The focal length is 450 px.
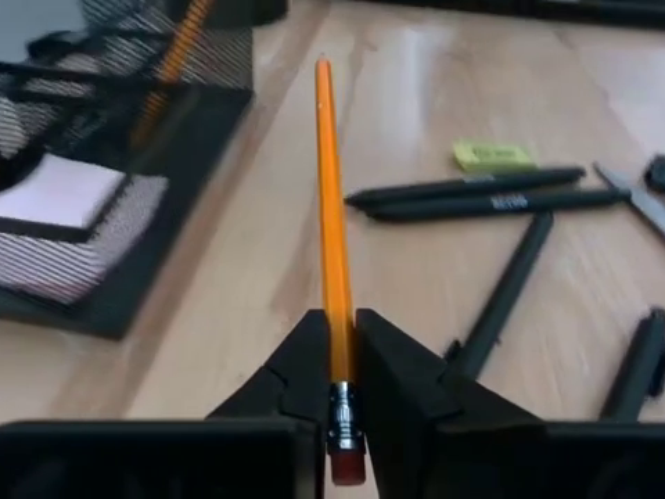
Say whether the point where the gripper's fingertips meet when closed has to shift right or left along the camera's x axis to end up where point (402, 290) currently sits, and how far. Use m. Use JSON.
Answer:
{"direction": "right", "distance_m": 0.028}

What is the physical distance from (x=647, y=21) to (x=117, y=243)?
588mm

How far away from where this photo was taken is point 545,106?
341 millimetres

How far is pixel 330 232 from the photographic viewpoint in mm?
131

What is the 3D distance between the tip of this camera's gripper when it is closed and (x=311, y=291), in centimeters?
7.4

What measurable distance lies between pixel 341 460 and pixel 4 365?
13.0 cm

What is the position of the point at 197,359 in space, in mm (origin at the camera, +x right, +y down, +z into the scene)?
(-48, 39, 154)

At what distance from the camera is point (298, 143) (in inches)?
10.66

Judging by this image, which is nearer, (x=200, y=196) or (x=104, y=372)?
(x=104, y=372)

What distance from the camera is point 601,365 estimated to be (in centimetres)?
17.2

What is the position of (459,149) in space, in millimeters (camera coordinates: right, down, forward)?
(73, -59, 267)

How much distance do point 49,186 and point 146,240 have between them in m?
0.063

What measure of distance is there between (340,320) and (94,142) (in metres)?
0.184

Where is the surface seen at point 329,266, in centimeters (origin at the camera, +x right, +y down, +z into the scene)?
(-0.1, 0.5, 12.2)

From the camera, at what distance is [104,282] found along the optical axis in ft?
0.532

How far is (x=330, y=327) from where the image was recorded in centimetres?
9.6

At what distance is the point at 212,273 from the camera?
185 mm

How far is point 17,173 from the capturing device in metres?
0.214

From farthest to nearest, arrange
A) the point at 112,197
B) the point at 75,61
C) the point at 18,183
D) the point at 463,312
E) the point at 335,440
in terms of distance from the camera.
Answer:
1. the point at 75,61
2. the point at 18,183
3. the point at 463,312
4. the point at 112,197
5. the point at 335,440

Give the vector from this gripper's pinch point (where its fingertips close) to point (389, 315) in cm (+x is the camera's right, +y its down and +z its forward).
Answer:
(2.1, 0.7, 6.9)

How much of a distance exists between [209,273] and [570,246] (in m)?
0.169

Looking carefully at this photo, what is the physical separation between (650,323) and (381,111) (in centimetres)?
20.1

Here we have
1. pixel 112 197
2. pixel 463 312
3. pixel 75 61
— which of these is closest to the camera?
pixel 112 197

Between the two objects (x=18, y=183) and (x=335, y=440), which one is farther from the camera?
(x=18, y=183)

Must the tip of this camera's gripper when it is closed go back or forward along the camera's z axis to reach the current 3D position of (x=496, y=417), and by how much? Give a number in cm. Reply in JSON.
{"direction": "back", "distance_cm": 5.1}

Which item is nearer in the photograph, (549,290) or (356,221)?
(549,290)

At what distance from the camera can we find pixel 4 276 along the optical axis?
159 millimetres
